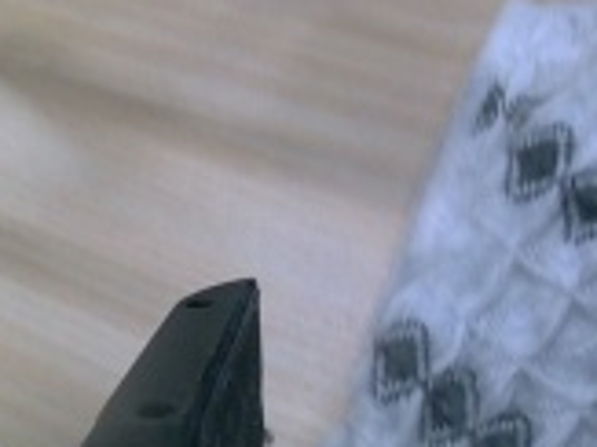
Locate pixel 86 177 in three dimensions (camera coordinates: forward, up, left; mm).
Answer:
(157, 8, 40)

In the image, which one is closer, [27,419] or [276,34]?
[27,419]

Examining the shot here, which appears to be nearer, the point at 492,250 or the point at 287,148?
the point at 492,250

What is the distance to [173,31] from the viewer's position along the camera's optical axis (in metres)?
0.169

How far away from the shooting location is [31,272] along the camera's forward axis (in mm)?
150

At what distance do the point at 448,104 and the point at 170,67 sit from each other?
0.184ft

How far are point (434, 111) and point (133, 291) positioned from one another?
0.213ft

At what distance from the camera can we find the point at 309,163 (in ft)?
0.496

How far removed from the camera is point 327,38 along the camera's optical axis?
0.163 metres

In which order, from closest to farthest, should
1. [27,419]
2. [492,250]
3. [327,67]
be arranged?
1. [492,250]
2. [27,419]
3. [327,67]

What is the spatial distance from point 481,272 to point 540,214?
11mm

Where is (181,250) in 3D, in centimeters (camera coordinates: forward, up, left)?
(14.7, -0.5, 2.1)

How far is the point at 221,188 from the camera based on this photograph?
152mm

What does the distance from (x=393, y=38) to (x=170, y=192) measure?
0.053 metres

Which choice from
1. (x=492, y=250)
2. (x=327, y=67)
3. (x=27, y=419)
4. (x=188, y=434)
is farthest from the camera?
(x=327, y=67)

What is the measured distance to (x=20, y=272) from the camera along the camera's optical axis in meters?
0.150

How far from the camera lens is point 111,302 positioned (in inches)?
5.71

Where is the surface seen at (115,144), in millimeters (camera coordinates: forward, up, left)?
(159, 15, 35)

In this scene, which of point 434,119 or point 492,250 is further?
point 434,119

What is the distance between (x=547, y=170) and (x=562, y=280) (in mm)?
15

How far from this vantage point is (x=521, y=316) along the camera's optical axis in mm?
101

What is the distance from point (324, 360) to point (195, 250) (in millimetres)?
32

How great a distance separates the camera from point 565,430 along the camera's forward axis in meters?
0.094
